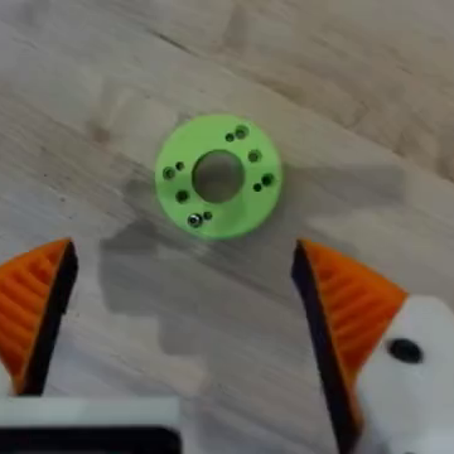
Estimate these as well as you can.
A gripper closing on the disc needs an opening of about 9.0 centimeters.
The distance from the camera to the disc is 34.1 centimeters.
